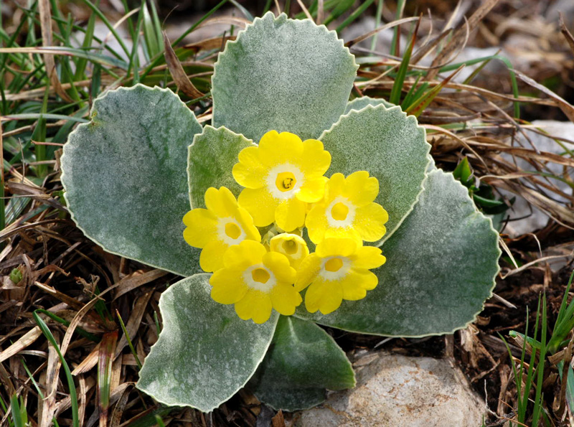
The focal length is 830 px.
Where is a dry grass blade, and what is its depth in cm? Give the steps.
Location: (379, 29)
Edge pixels: (345, 44), (415, 16)
Size in pixels = √((415 − 345)² + (44 − 16)²) = 75 px
Actual size ≈ 2.0 cm
Depth = focal length × actual size ÷ size in pixels = 830 × 2.0 ÷ 75 = 22.1 cm
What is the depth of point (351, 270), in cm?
16.2
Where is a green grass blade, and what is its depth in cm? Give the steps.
Location: (402, 70)
Edge pixels: (392, 103), (419, 19)
Size in pixels = √((419 − 392)² + (103 − 19)²) = 88 px
Actual size ≈ 2.2 cm
Depth = focal length × actual size ÷ size in pixels = 830 × 2.2 ÷ 88 = 20.8 cm
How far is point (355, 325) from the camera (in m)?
0.175
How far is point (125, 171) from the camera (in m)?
0.175
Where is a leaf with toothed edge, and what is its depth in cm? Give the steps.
Location: (427, 270)
Edge pixels: (370, 333), (479, 212)
Size in pixels = √((479 − 370)² + (333 − 212)²) = 163 px
Actual size ≈ 3.4 cm
Depth = focal length × actual size ÷ size in pixels = 830 × 3.4 ÷ 163 = 17.3 cm
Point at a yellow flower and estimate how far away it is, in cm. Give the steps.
Location: (281, 179)
Edge pixels: (254, 222), (307, 139)
Size in pixels = √((307 − 254)² + (222 − 139)²) = 98 px
Actual size ≈ 1.9 cm
Depth = focal length × actual size ÷ size in pixels = 830 × 1.9 ÷ 98 = 16.1 cm
